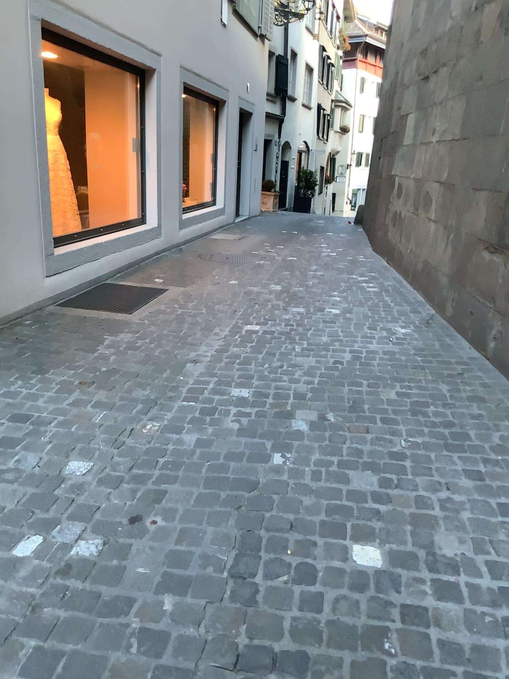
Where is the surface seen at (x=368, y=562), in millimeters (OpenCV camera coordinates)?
(362, 723, 1771)

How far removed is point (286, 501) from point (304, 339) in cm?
192

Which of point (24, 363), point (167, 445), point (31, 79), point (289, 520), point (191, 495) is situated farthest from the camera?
point (31, 79)

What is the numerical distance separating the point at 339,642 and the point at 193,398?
1.64m

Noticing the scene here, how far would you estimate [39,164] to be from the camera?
3.99 m

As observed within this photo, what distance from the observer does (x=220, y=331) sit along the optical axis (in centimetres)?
405

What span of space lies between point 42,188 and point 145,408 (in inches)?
85.3

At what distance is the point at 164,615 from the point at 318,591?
45cm

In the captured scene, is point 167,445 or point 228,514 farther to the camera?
point 167,445

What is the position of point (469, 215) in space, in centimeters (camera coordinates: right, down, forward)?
(159, -86, 416)

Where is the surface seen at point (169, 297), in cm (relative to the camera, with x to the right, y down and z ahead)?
(-74, -31, 495)

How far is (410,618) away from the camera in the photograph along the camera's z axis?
157 centimetres

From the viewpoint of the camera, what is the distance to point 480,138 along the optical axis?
13.4ft

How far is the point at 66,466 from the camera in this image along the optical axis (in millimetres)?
2277

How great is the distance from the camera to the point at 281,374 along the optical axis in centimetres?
329

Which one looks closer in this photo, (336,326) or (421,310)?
(336,326)

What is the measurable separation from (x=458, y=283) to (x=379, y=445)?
2.15m

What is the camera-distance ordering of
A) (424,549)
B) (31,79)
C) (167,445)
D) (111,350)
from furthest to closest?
(31,79)
(111,350)
(167,445)
(424,549)

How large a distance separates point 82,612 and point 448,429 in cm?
176

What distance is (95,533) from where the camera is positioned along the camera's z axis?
6.24ft

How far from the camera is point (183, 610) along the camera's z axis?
5.20 feet

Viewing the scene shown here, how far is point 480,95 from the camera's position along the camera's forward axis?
413 cm

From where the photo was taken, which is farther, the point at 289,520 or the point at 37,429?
the point at 37,429
